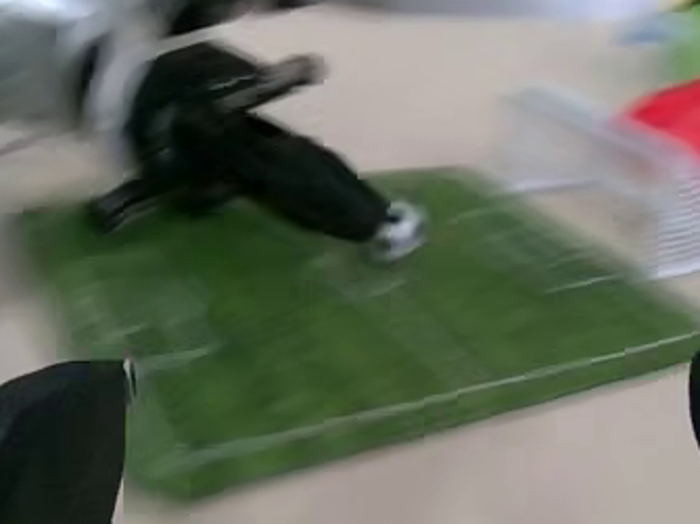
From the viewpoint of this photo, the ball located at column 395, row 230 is 334 millimeters away.
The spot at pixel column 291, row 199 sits 322 millimeters from the camera.
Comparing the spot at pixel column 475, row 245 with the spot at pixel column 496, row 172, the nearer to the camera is the spot at pixel column 475, row 245.
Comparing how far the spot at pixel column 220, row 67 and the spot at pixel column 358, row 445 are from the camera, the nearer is the spot at pixel column 358, row 445.
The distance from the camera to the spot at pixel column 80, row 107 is 358 millimeters.
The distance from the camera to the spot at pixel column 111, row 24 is 348 millimeters.
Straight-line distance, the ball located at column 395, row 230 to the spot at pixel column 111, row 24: 143 millimeters.
